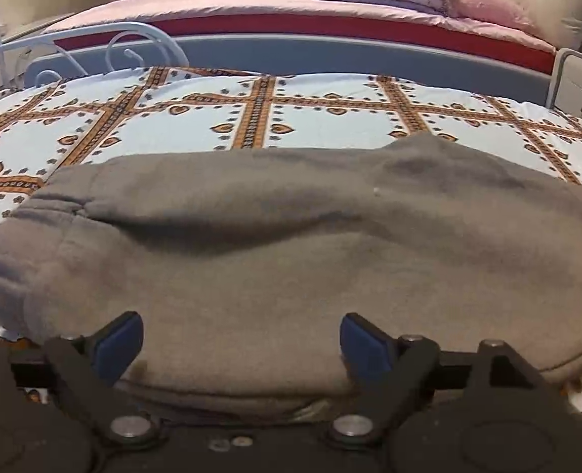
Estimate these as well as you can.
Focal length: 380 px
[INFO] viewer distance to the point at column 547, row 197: 30.5 cm
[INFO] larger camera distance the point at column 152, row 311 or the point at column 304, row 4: The point at column 304, row 4
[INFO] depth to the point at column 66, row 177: 23.0 cm
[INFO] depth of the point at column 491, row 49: 103.5 cm
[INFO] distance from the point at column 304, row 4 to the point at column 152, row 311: 114.0 cm
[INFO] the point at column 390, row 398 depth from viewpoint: 7.3 cm
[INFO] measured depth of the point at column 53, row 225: 19.2 cm
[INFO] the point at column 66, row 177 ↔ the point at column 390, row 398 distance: 24.9 cm
